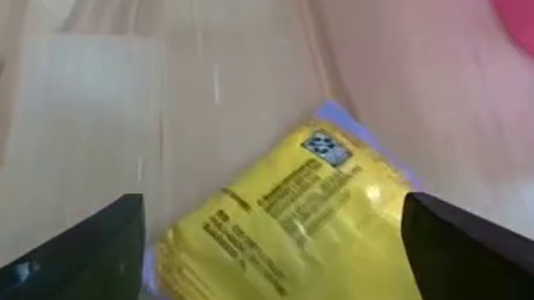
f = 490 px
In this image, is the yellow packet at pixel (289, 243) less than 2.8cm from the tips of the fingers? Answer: yes
